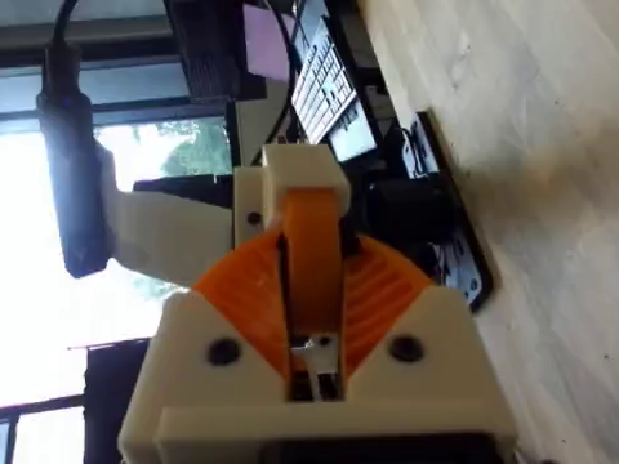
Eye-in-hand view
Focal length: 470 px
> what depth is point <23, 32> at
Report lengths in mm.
3219 millimeters
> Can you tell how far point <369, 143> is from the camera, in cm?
73.4 centimeters
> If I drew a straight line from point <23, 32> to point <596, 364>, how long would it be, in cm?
392.9 centimeters
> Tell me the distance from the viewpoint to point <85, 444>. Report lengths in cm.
191.1 centimeters
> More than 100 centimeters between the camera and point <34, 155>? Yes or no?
Yes
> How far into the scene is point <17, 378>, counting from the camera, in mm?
2411 millimeters
